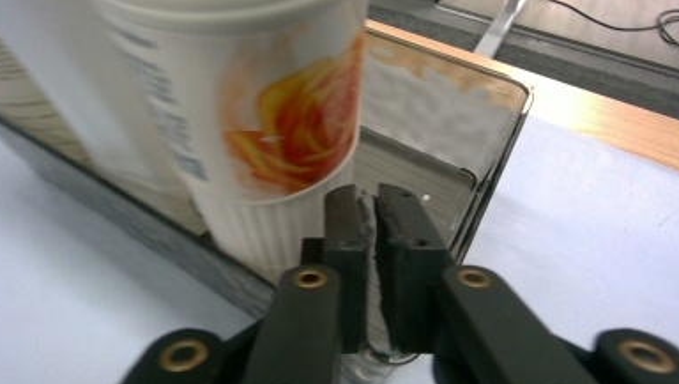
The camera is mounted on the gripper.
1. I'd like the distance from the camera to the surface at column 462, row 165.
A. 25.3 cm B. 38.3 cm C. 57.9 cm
A
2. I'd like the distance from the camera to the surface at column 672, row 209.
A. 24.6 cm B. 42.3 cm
A
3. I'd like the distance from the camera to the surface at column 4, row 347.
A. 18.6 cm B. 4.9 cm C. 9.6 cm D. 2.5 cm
A
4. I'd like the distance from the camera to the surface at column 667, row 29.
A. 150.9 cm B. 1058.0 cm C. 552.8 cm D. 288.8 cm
A
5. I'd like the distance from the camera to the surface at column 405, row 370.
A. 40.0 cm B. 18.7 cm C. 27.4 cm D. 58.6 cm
B
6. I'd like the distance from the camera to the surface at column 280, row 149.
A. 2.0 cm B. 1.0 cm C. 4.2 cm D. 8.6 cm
D
